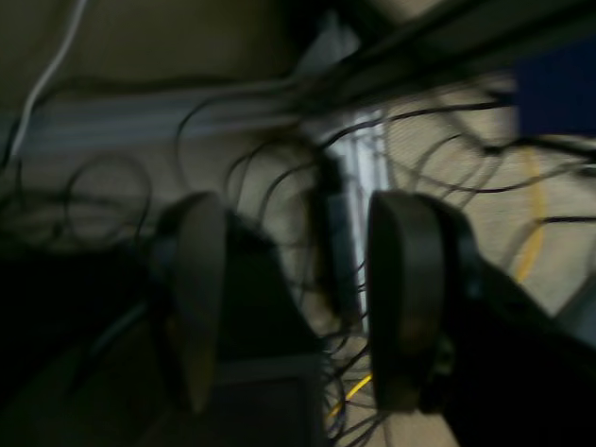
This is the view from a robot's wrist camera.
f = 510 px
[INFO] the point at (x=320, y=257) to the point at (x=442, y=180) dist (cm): 26.6
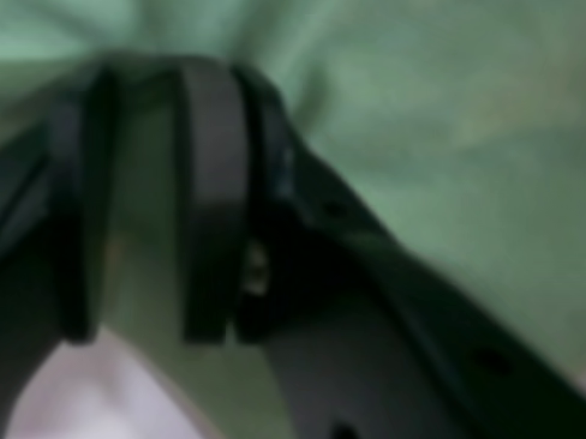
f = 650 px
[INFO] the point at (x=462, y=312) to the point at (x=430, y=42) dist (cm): 6.9
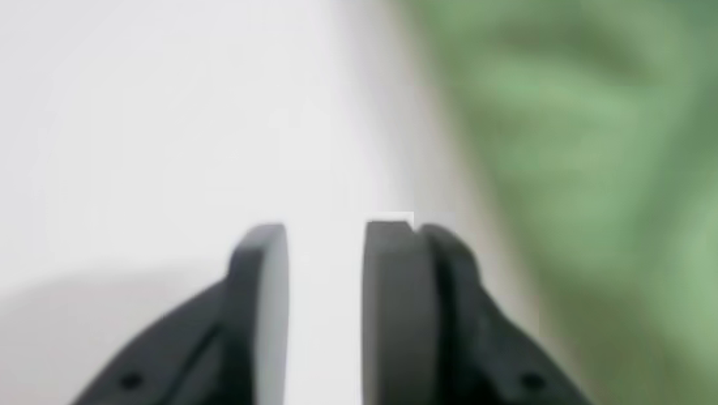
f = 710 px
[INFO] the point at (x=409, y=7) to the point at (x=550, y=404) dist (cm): 8.8
